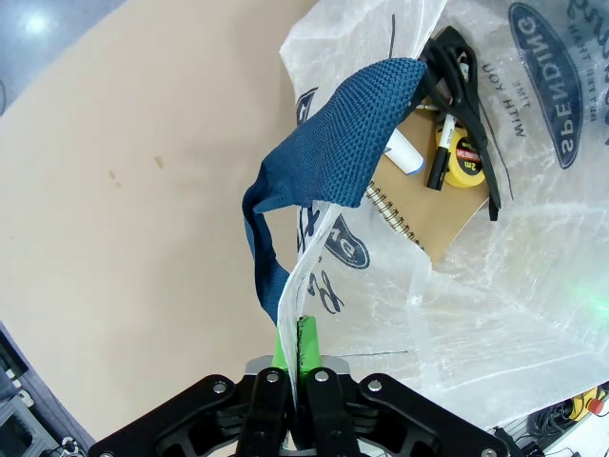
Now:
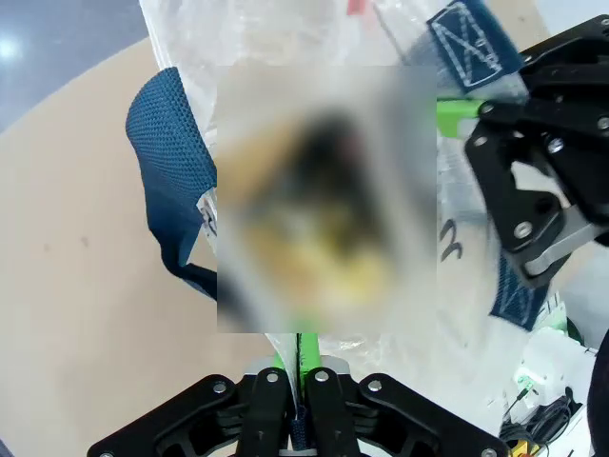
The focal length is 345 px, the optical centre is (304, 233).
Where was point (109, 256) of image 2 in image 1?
[189, 176]
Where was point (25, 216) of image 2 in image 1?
[85, 144]
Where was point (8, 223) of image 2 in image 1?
[65, 155]
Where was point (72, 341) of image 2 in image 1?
[145, 278]
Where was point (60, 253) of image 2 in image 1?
[129, 179]
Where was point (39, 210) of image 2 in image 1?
[102, 135]
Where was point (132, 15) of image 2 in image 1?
out of view
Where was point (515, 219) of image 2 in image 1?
on the gripper
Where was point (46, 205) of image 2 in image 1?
[110, 128]
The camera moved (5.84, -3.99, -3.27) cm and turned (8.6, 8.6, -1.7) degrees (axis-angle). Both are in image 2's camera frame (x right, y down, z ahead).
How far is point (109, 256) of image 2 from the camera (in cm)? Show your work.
Match in image 1: (189, 176)
Lens distortion: too large to triangulate
Depth by eye ≈ 35.5 cm
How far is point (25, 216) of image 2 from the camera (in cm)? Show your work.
Match in image 1: (85, 144)
Lens distortion: too large to triangulate
Depth by eye ≈ 33.1 cm
